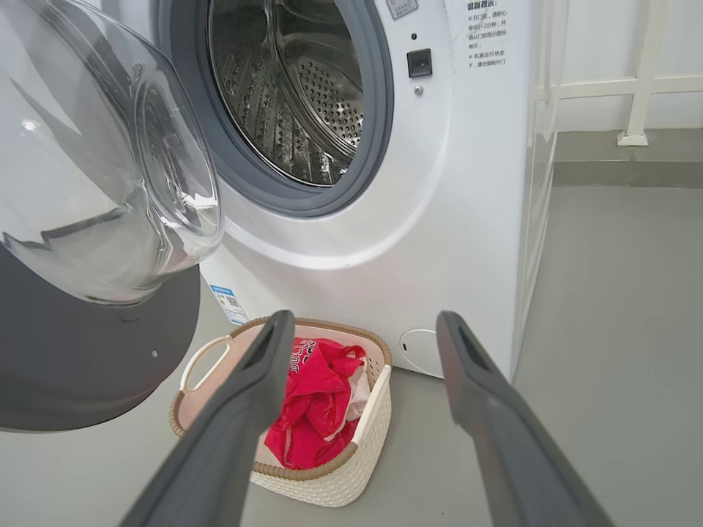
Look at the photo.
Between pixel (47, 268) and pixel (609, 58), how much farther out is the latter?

Approx. 732 millimetres

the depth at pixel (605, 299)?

Approx. 639 millimetres

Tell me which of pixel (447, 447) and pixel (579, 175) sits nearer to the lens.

Pixel (447, 447)

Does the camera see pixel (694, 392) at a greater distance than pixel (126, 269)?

Yes

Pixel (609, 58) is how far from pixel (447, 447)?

Approx. 1105 millimetres

